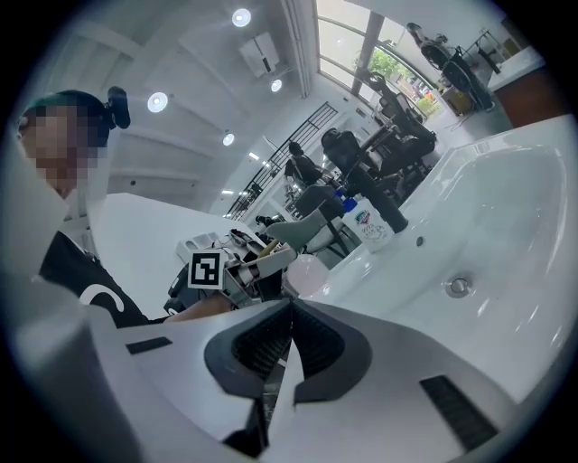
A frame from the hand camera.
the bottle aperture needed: 6.8 cm
